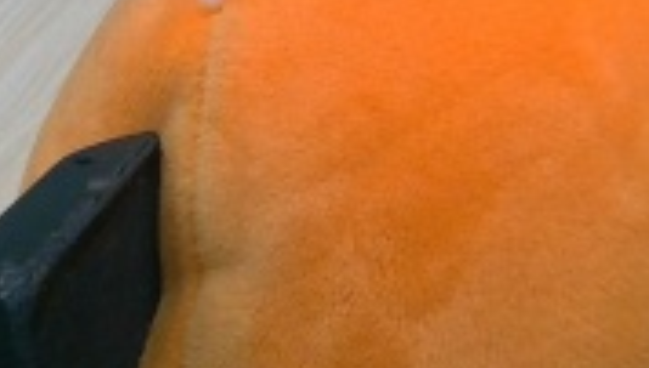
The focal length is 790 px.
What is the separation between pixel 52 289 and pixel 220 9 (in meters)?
0.04

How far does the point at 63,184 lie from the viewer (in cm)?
7.9

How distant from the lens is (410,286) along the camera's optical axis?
0.265 ft

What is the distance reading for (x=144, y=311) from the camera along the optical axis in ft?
0.28

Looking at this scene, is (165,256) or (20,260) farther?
(165,256)

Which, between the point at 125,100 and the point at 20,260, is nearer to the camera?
the point at 20,260

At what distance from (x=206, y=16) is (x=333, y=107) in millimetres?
19

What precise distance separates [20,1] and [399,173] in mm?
224

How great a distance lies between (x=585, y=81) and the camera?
0.269 ft

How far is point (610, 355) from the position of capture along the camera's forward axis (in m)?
0.08

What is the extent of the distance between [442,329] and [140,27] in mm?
49

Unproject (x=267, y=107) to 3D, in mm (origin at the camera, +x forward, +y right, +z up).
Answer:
(84, -6, 8)

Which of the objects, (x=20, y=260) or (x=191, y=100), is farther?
(x=191, y=100)

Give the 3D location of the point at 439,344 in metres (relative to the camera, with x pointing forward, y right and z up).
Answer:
(0.080, 0.012, -0.016)

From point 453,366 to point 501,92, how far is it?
0.03 m

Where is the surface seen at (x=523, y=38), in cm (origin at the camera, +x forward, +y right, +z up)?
(8.3, 2.1, 1.6)

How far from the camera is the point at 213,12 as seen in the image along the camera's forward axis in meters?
0.09

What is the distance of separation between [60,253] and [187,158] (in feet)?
0.07

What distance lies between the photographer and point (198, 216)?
86 millimetres

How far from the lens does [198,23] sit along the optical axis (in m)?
0.09

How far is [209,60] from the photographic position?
0.09 meters
